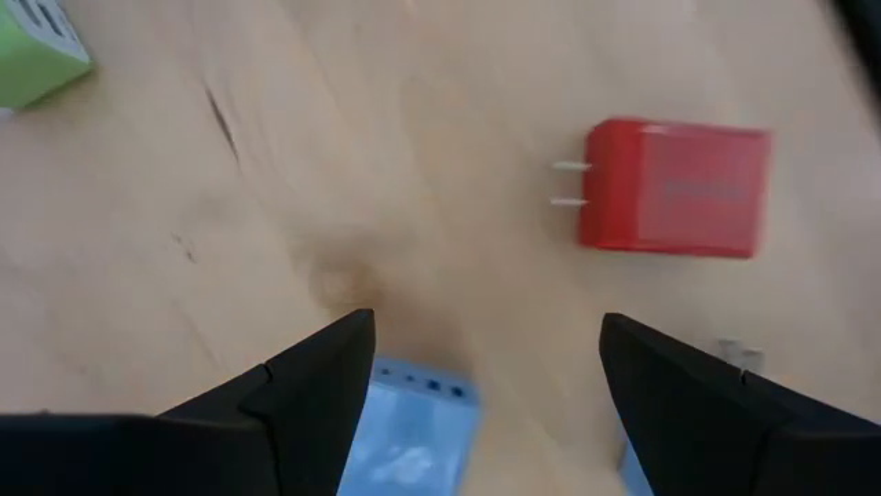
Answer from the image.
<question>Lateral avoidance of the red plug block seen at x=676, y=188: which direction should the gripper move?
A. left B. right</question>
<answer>A. left</answer>
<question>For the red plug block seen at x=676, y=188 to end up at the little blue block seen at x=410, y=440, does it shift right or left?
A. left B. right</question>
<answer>A. left</answer>
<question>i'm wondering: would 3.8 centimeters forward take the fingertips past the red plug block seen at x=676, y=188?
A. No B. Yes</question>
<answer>A. No</answer>
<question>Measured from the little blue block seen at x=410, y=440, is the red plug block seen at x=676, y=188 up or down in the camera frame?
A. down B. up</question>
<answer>B. up</answer>
